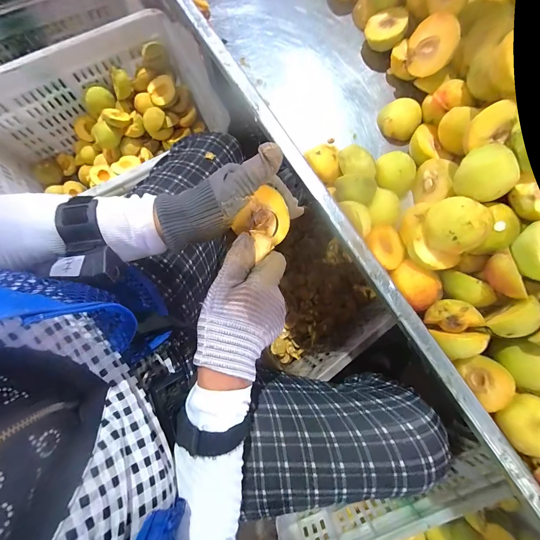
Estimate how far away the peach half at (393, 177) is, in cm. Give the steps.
Endpoints: (399, 150), (399, 197)
Real span ≈ 6.8 cm
Span in pixels = 197 - 150 = 47 px
Focal length ≈ 270 px
Distance from the camera = focal length * real span / span in pixels = 270 * 6.8 / 47 = 39.1 cm
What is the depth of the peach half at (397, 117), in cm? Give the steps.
Endpoints: (377, 120), (421, 120)
Real span ≈ 6.9 cm
Span in pixels = 421 - 377 = 44 px
Distance from the camera = focal length * real span / span in pixels = 270 * 6.9 / 44 = 42.3 cm
